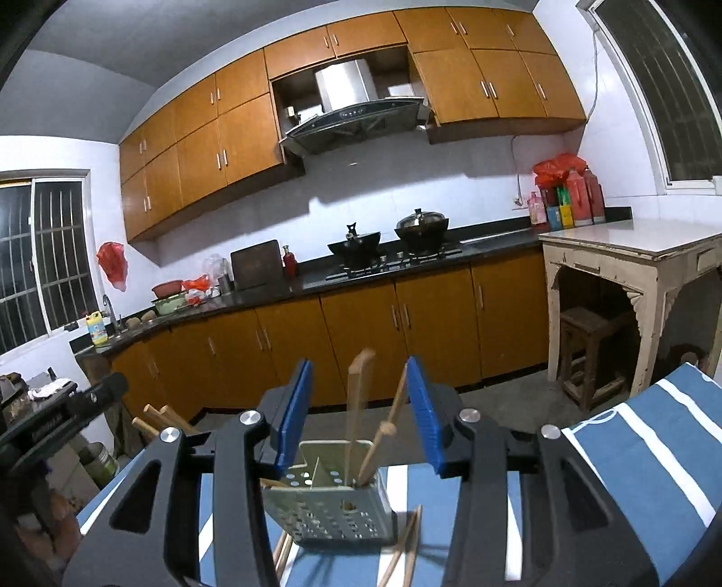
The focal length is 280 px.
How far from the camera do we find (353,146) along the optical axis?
175.1 cm

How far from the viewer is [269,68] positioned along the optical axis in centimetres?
132.3

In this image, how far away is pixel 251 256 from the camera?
77.51 inches

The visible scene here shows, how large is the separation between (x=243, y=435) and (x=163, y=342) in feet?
6.461

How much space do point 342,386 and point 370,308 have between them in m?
0.498

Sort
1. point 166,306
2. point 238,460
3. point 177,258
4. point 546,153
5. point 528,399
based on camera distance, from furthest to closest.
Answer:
point 177,258 → point 166,306 → point 546,153 → point 528,399 → point 238,460

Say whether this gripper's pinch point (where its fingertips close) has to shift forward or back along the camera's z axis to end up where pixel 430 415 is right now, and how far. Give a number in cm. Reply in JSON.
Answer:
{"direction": "back", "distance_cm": 4.7}

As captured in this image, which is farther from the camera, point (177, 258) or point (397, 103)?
point (177, 258)

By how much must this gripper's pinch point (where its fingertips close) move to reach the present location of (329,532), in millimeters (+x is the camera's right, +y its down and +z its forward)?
(-36, 228, 94)

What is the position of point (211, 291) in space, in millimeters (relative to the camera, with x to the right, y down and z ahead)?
(-1203, -14, 2021)

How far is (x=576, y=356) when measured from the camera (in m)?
1.290

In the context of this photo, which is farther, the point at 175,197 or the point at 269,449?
the point at 175,197

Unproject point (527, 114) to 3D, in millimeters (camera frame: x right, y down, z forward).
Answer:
(1012, -1079, 1202)

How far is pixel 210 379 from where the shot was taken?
64.83 inches

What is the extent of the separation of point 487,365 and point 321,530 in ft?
4.514

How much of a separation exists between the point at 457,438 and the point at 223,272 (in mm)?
2229

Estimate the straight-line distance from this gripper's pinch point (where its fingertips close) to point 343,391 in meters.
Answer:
1.495

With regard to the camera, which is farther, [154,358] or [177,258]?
[177,258]

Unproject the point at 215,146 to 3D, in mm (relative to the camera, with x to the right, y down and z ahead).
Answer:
(-969, -978, 1489)

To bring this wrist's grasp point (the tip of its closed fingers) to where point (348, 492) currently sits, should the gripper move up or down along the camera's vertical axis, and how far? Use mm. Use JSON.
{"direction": "down", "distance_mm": 132}

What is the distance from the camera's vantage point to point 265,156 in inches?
57.90

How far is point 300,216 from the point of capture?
1.907 metres

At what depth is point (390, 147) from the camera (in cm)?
172.0

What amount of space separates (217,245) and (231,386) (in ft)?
3.713

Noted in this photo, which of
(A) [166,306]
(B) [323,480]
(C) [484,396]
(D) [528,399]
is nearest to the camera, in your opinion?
(B) [323,480]

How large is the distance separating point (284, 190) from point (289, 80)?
819 millimetres

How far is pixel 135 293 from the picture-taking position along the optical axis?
1.843 m
